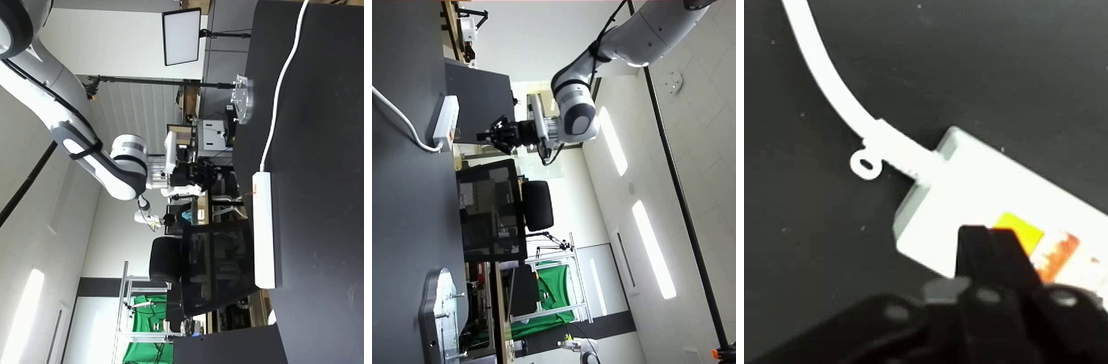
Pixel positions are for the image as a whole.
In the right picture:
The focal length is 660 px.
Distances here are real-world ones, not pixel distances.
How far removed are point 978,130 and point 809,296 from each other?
10.9 cm

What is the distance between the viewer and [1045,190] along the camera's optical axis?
0.943ft

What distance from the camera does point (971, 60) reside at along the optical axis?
0.901 feet

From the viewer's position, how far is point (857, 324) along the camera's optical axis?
0.116 m

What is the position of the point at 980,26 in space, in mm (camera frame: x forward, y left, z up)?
(271, -22, 63)

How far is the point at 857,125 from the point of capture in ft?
0.903

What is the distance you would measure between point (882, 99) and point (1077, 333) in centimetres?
17.6

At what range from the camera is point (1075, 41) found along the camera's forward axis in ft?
0.904

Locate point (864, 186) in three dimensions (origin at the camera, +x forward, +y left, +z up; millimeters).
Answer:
(288, 27, -2)

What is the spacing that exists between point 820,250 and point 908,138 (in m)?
0.066

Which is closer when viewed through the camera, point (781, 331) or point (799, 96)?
point (799, 96)

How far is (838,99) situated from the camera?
0.272 meters

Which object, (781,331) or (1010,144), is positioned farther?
(781,331)

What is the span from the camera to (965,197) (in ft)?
0.925

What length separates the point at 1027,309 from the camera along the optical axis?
13.1 cm

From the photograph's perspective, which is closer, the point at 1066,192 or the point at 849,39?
the point at 849,39

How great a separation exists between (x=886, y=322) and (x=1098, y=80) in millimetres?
194

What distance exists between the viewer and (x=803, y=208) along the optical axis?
0.290 meters

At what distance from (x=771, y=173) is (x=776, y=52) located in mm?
52

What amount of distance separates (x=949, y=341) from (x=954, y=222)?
162 millimetres

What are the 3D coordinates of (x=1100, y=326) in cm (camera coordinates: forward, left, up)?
(12.2, -3.1, -2.6)
